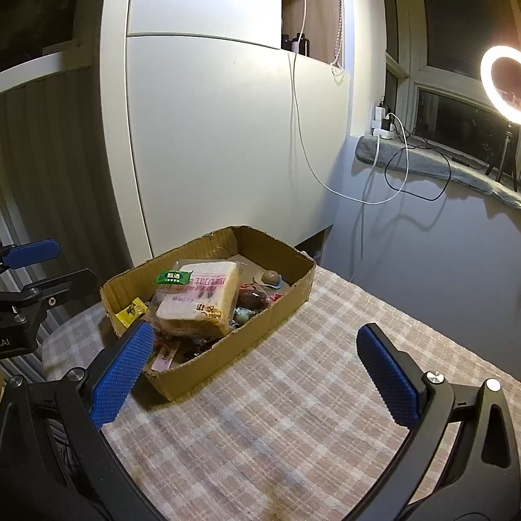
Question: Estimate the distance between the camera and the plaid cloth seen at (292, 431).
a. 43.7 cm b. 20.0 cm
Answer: b

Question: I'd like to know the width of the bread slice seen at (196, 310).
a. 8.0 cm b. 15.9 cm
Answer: a

